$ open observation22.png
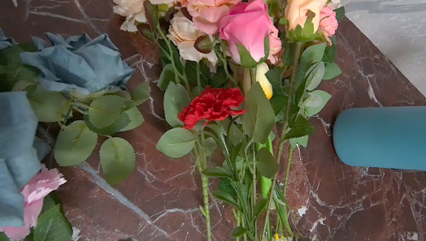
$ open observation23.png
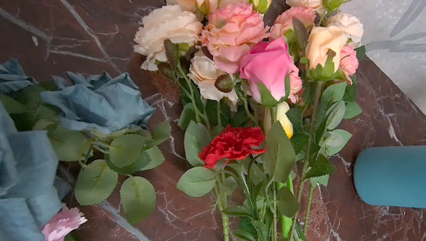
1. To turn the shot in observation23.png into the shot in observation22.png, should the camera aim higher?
no
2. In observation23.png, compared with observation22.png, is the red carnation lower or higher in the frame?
lower
